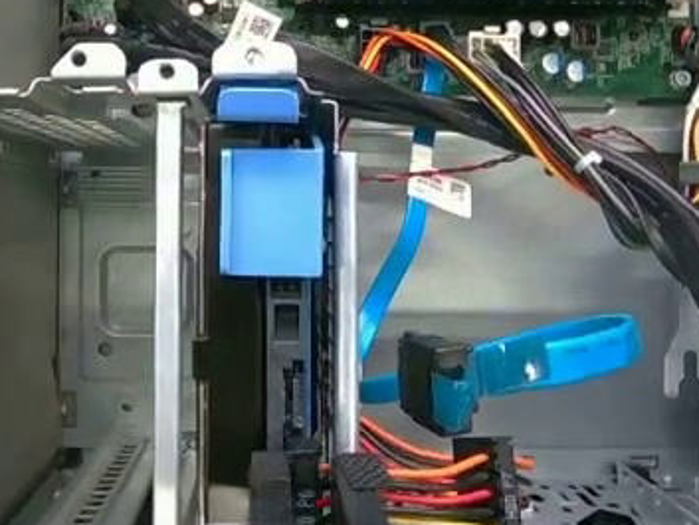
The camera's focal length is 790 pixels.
How far does pixel (276, 341) lie from the point of view of this shot, in centimeters? Just the number.
=> 16.7
Range to pixel (426, 325), in centimeters? Just the number.
=> 32.7
How far is pixel (547, 68) away from pixel (545, 405), in centimeters? Just the number.
=> 13.4
Say which is nearer to the lens: pixel (333, 48) or pixel (76, 86).
=> pixel (76, 86)
What's the distance to pixel (224, 60) from the camera position, in centimeters? Just the number.
=> 15.6
